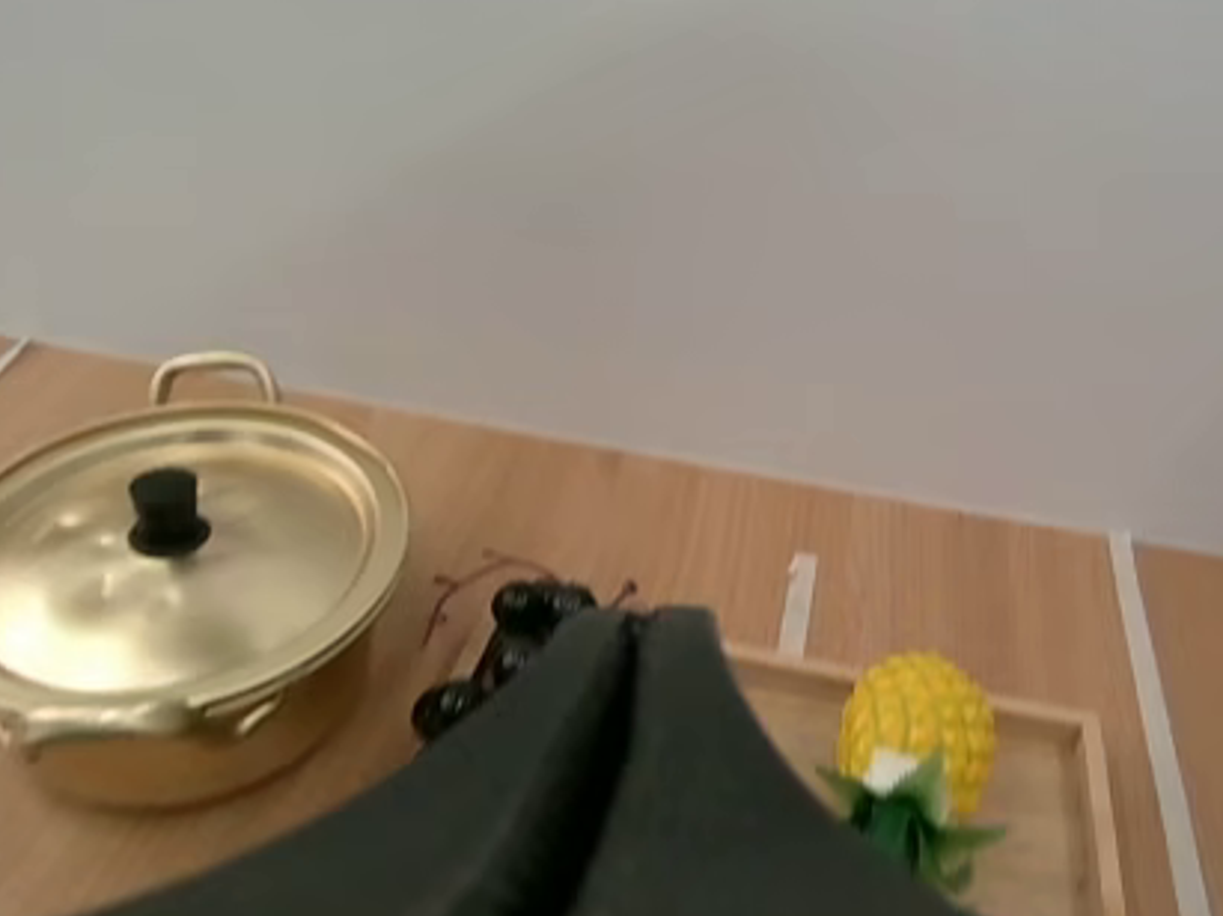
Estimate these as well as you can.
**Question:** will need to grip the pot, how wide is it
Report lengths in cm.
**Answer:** 17 cm

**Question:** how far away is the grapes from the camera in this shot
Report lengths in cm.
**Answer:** 45 cm

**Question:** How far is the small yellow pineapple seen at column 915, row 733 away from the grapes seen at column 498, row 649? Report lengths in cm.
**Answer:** 16 cm

